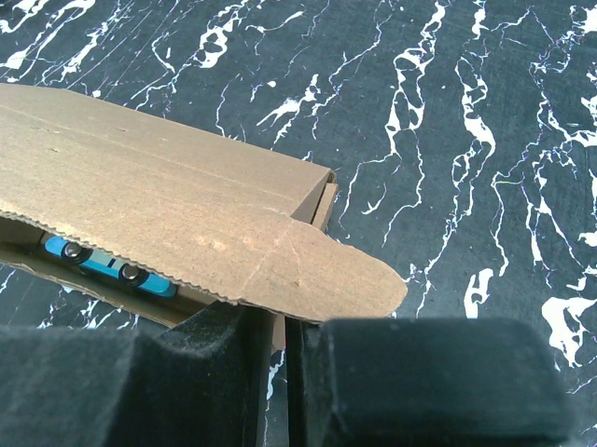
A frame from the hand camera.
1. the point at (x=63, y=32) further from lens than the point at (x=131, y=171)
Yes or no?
yes
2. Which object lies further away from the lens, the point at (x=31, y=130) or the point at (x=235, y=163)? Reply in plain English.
The point at (x=235, y=163) is farther.
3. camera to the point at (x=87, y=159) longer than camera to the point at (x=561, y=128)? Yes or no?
no
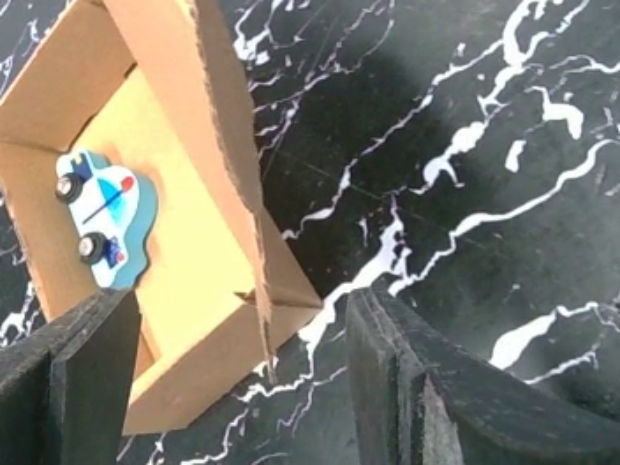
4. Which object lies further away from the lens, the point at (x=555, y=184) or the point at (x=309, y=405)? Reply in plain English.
The point at (x=309, y=405) is farther.
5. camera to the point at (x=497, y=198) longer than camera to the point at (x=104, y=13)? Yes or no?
no
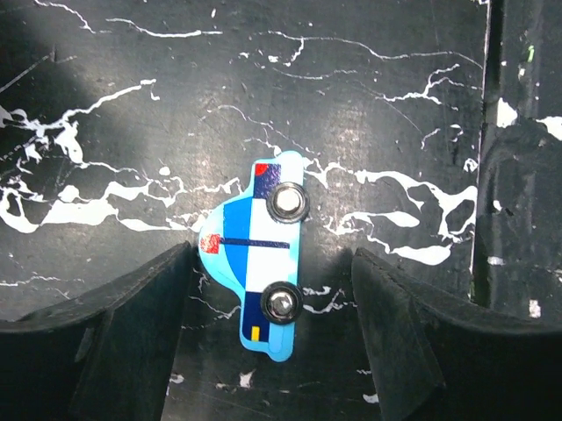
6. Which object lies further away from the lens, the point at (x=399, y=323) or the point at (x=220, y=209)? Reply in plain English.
The point at (x=220, y=209) is farther.
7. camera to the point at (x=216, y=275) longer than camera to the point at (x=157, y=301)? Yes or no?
yes
